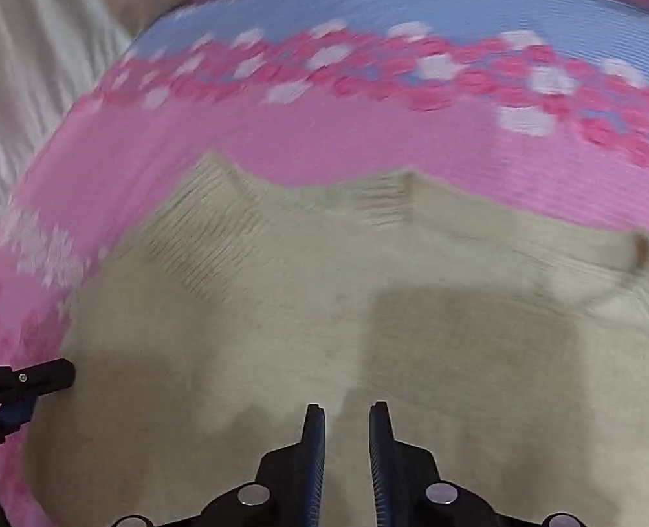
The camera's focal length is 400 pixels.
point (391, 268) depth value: 21 cm
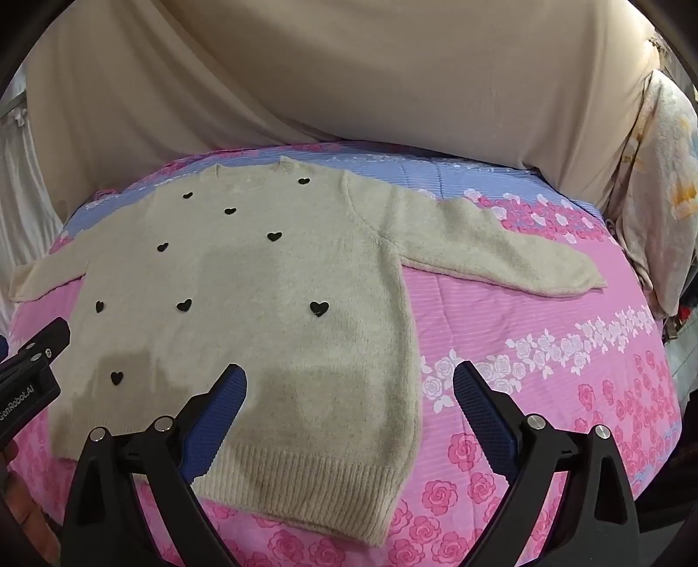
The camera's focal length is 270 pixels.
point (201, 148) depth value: 51 cm
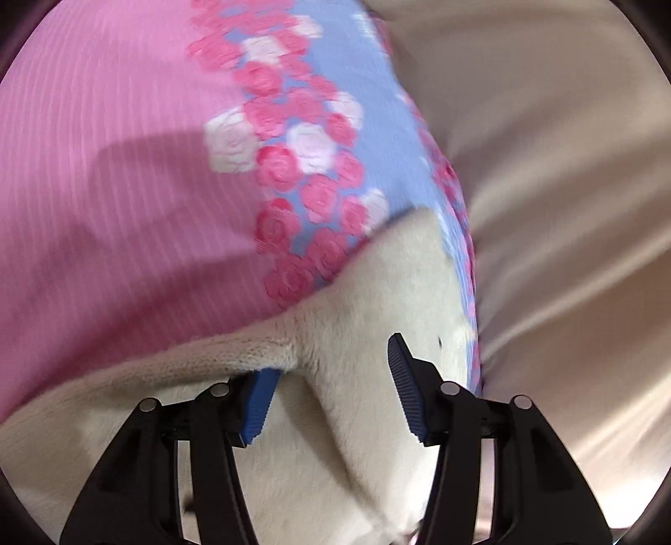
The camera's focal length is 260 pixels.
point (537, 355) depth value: 31 cm
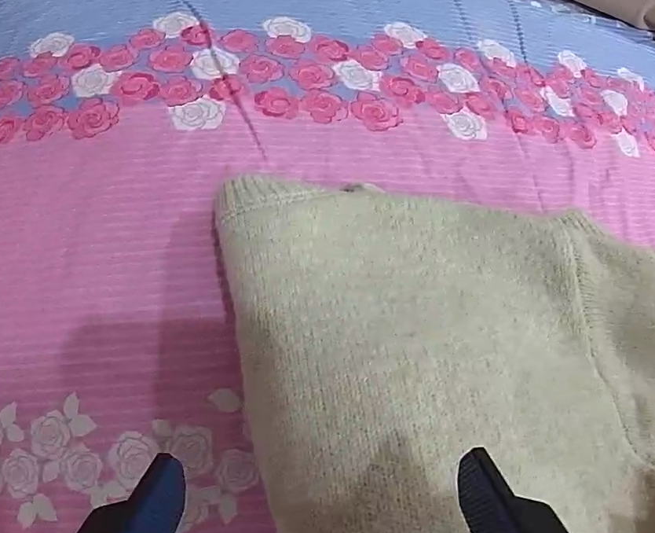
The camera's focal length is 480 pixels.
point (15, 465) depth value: 17 cm
